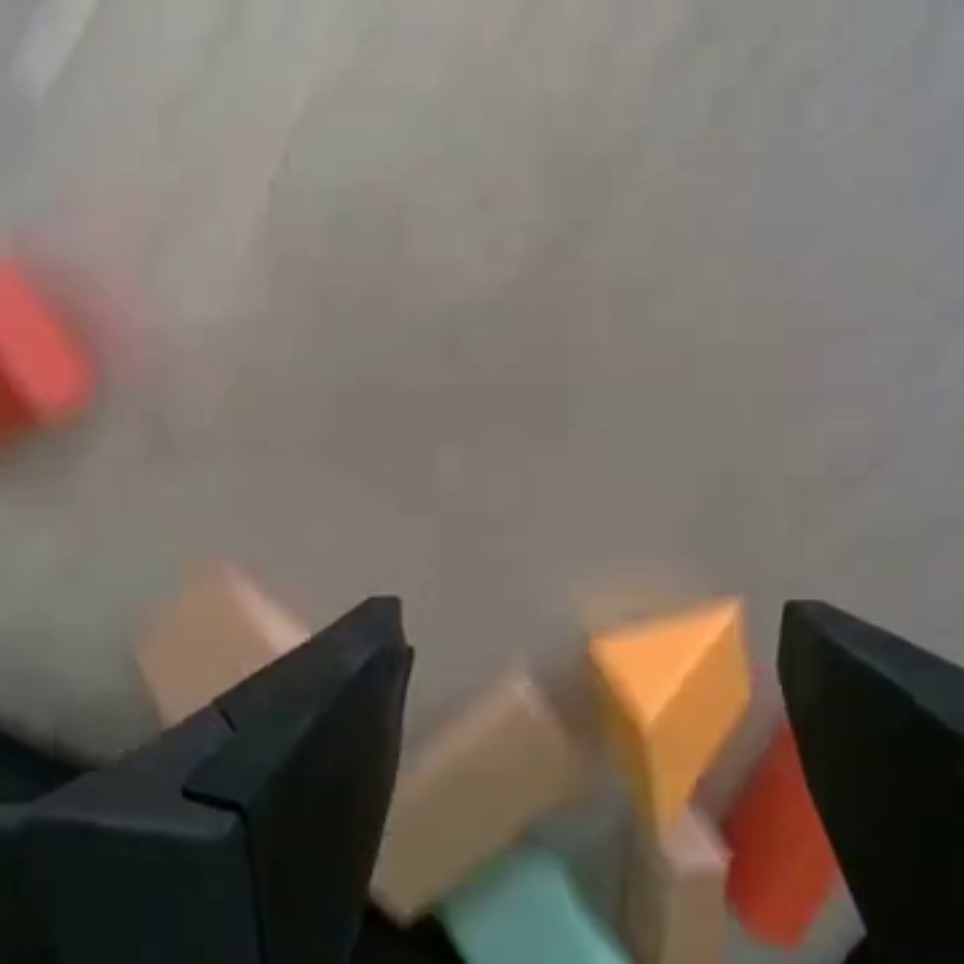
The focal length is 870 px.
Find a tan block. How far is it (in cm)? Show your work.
Pixel: (496, 772)
Edges: (420, 750), (502, 848)
Size in the image = sqrt((502 - 420)^2 + (848 - 750)^2) = 128 px
True size: about 3.4 cm
Distance = focal length * true size / size in the image = 870 * 3.4 / 128 = 23.1 cm
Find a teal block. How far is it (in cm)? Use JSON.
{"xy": [520, 922], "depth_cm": 20.3}
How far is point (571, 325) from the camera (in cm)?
19.9
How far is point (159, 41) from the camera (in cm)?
16.8
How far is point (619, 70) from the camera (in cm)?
18.6
